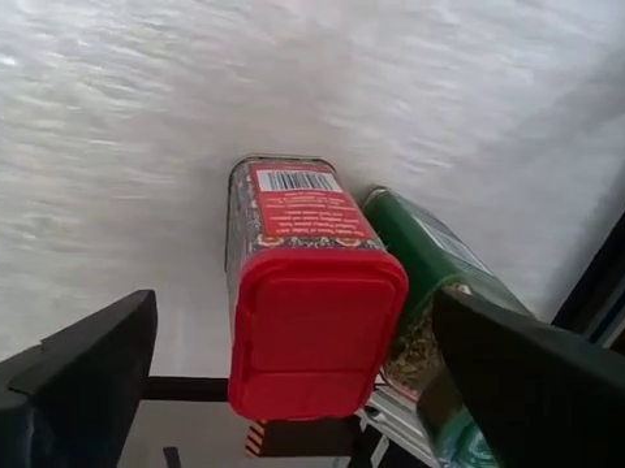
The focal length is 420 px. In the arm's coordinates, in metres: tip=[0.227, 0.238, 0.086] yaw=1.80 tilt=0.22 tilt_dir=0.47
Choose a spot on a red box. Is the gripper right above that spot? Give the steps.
Red box: pixel (309, 299)
Spot straight below the gripper: (300, 306)
Error right in the image ≈ 0.001 m
Error up in the image ≈ 0.006 m
Image right, in the arm's axes = (cos(yaw), sin(yaw)) = (cos(1.80), sin(1.80)) = (-0.227, 0.974)
Image up, in the arm's axes = (-sin(yaw), cos(yaw)) = (-0.974, -0.227)
Move = error right × image right + error up × image up = 0.001 × (-0.227, 0.974) + 0.006 × (-0.974, -0.227) = (-0.006, 0.000) m
Goal = tip + move = (0.227, 0.238) + (-0.006, 0.000) = (0.221, 0.238) m
Length of the move = √((-0.006)² + 0.000²) = 0.006 m
Lined up (within 0.02 m)? 0.006 < 0.02, so yes
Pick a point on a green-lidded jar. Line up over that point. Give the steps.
Green-lidded jar: pixel (430, 293)
Spot straight below the gripper: (300, 306)
Error right in the image ≈ 0.037 m
Error up in the image ≈ -0.003 m
Image right, in the arm's axes = (cos(yaw), sin(yaw)) = (cos(1.80), sin(1.80)) = (-0.227, 0.974)
Image up, in the arm's axes = (-sin(yaw), cos(yaw)) = (-0.974, -0.227)
Move = error right × image right + error up × image up = 0.037 × (-0.227, 0.974) + (-0.003) × (-0.974, -0.227) = (-0.005, 0.037) m
Goal = tip + move = (0.227, 0.238) + (-0.005, 0.037) = (0.222, 0.275) m
Length of the move = √((-0.005)² + 0.037²) = 0.037 m
Lined up to begin with (within 0.02 m)? 0.037 ≥ 0.02, so no
